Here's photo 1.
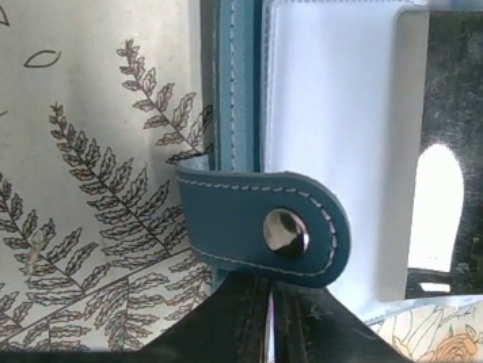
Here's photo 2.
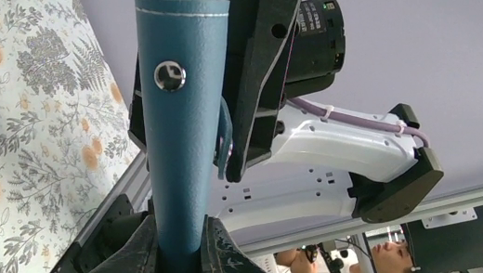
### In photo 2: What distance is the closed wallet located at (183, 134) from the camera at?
9.2 cm

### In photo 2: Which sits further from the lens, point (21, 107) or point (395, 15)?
point (395, 15)

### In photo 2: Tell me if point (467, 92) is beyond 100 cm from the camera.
nope

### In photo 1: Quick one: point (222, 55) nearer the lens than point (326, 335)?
nope

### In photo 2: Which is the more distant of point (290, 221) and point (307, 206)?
point (290, 221)

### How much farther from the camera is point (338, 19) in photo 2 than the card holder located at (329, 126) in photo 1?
15.2 cm

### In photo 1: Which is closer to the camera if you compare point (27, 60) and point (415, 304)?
point (27, 60)

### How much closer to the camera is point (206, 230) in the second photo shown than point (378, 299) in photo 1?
5.2 cm

